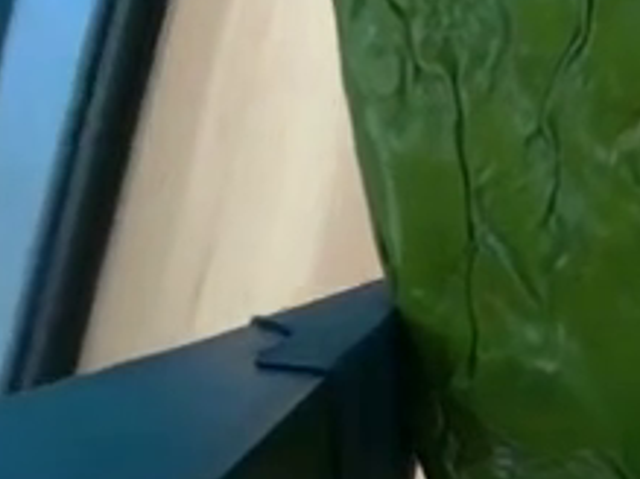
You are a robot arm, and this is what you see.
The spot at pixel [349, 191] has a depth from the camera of 34.4 cm.
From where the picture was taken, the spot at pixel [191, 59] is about 39.5 cm away.
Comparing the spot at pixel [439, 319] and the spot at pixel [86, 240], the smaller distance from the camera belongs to the spot at pixel [439, 319].
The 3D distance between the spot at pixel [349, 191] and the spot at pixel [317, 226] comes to 1.8 cm.
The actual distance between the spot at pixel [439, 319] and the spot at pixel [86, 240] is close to 33.5 cm.
